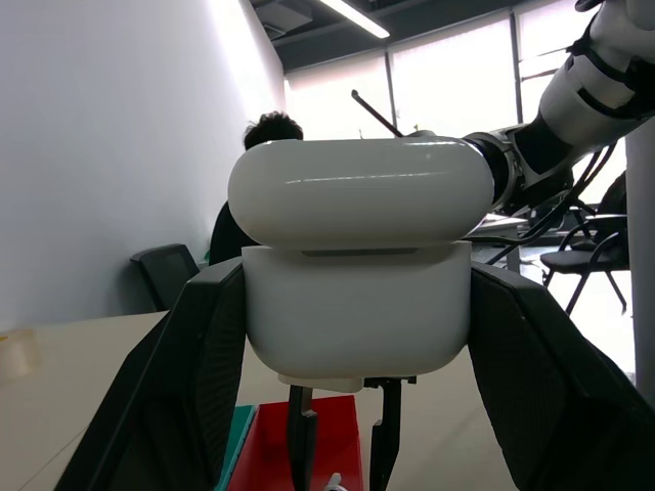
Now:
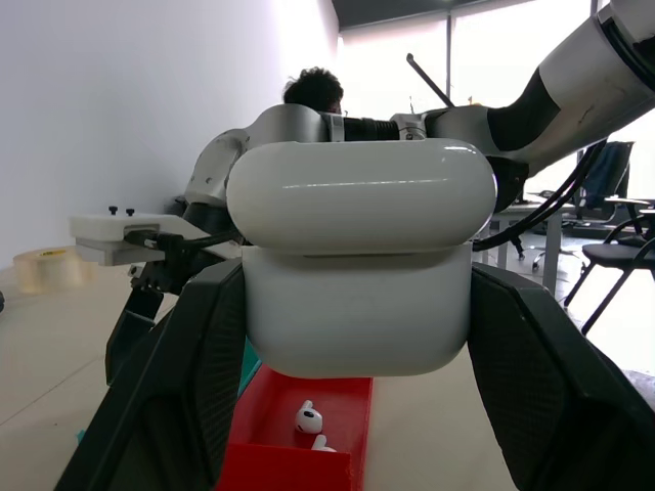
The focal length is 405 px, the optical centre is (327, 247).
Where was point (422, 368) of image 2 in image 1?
on the gripper
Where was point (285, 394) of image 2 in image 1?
[258, 482]
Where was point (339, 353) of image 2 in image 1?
moved
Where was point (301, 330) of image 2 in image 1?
moved
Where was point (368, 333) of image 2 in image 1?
moved
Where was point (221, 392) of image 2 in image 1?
on the gripper
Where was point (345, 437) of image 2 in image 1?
out of view
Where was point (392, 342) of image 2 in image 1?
moved
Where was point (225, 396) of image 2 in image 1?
on the gripper
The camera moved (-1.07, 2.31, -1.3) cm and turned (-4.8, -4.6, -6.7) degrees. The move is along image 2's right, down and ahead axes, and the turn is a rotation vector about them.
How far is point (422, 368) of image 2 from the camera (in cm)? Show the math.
In image 1: it moves with the camera, so can't triangulate
Depth by eye ≈ 8.6 cm
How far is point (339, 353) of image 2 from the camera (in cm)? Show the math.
In image 1: it moved, so can't triangulate
Depth by eye ≈ 8.6 cm
